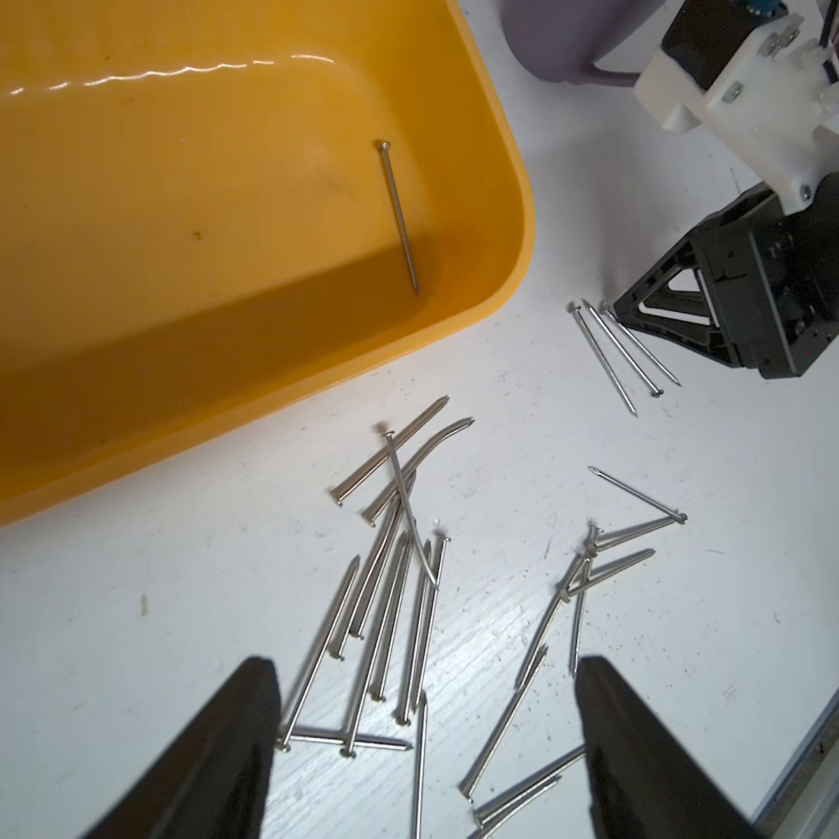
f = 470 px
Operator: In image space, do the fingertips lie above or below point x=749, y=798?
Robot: In the picture, the fingertips are above point x=749, y=798.
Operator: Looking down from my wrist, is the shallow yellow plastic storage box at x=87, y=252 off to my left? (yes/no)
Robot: Yes
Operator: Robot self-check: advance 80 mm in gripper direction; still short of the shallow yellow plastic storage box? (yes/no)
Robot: Yes
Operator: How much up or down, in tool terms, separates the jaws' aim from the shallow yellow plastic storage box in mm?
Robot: Nudge it 56 mm up.
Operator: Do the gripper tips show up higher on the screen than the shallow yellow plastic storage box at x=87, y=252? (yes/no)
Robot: No.
